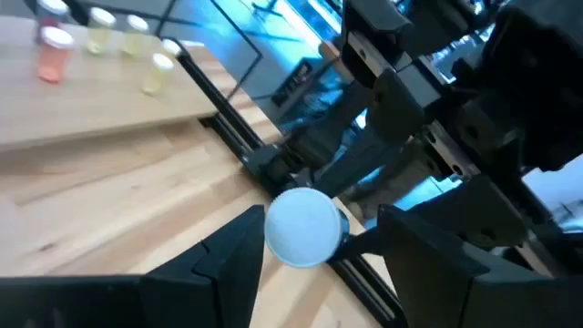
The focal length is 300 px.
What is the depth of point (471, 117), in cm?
12.7
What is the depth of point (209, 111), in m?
0.528
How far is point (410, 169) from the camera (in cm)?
210.1
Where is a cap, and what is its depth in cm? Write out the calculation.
Pixel: (302, 218)
Opposite edges: (303, 188), (303, 267)
Size in pixels = 267 − 188 = 79 px
Actual size ≈ 2.6 cm
Distance from the camera = focal length × actual size ÷ size in pixels = 300 × 2.6 ÷ 79 = 9.9 cm
